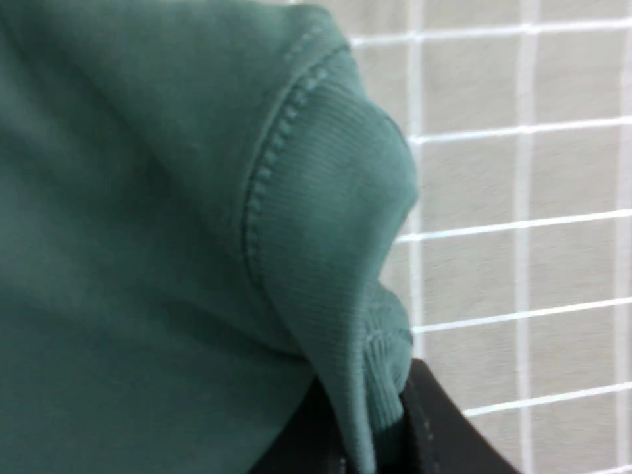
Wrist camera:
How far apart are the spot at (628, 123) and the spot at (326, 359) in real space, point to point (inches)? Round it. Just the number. 9
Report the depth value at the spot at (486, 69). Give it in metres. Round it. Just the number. 0.24
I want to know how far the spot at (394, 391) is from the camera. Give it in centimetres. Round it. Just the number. 9
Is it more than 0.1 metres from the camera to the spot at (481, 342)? yep
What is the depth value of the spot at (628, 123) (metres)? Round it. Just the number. 0.25
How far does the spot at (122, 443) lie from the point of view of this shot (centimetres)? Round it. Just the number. 19
